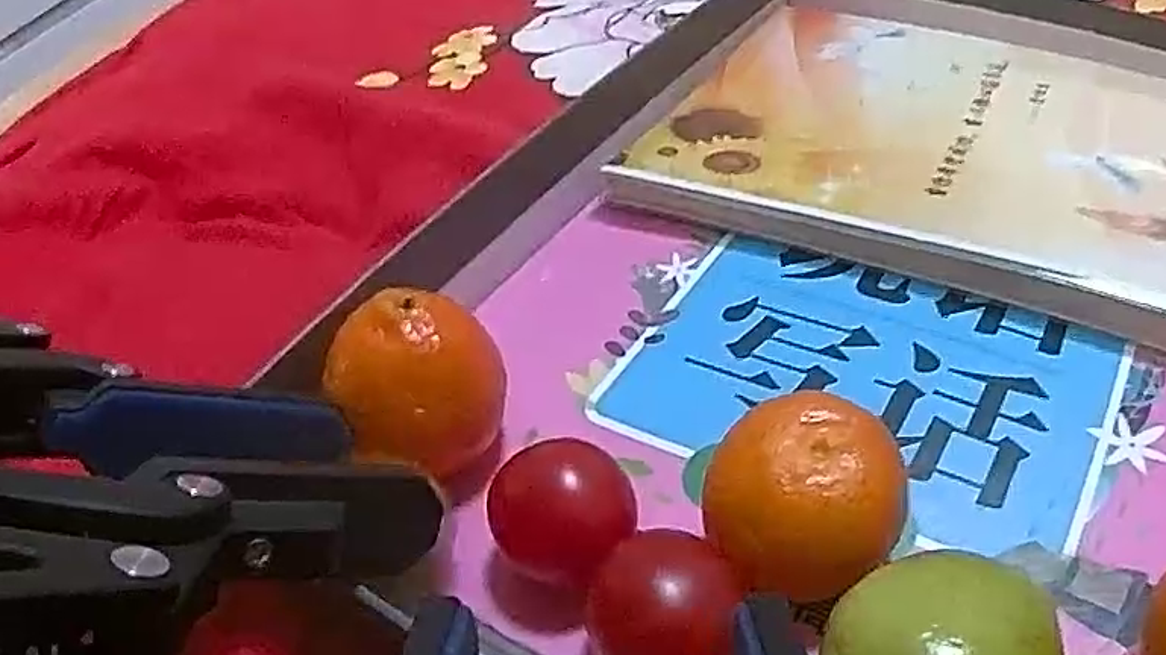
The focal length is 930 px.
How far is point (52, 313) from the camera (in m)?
0.29
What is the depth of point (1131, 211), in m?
0.23
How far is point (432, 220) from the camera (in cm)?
23.1
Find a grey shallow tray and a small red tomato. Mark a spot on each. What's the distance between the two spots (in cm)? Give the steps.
Grey shallow tray: at (549, 179), depth ≈ 26.4 cm
Small red tomato: at (558, 501), depth ≈ 17.0 cm
Difference in the image plane ≈ 8.0 cm
Depth difference = 26.4 − 17.0 = 9.4 cm
Straight-line distance = √(difference in the image plane² + depth difference²) = √(8.0² + 9.4²) = 12.3 cm
